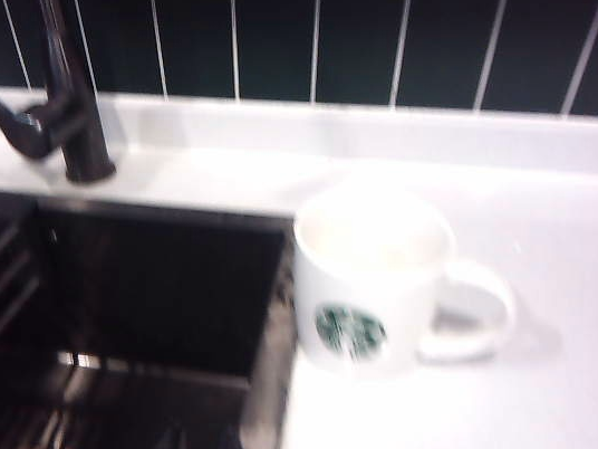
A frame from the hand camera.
the mug seen at [376, 258] observed depth - 31.6 cm
the mug seen at [376, 258] real width - 11.0 cm
